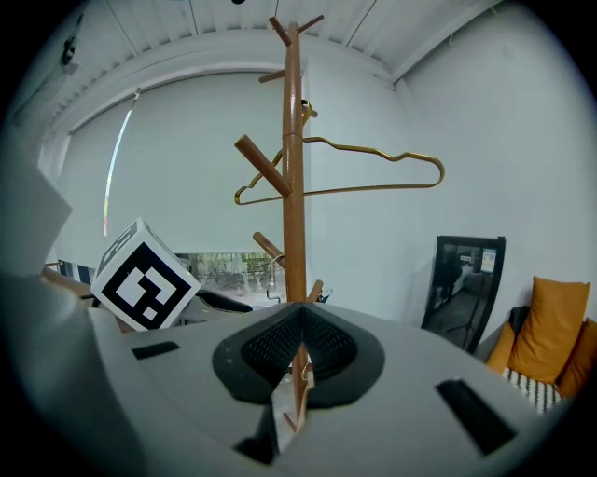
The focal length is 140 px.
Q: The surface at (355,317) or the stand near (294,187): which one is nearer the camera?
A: Comparing the surface at (355,317) and the stand near (294,187), the smaller distance from the camera belongs to the surface at (355,317).
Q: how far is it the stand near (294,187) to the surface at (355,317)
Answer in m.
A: From the stand near (294,187) to the surface at (355,317) it is 0.170 m.
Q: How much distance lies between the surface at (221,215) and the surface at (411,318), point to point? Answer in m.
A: In the real scene, the surface at (221,215) and the surface at (411,318) are separated by 1.824 m, point to point.
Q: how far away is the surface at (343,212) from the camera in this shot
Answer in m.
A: The estimated depth of the surface at (343,212) from the camera is 0.819 m.
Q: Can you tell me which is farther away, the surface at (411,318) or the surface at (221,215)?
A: For the surface at (411,318) versus the surface at (221,215), the deeper object is the surface at (411,318).
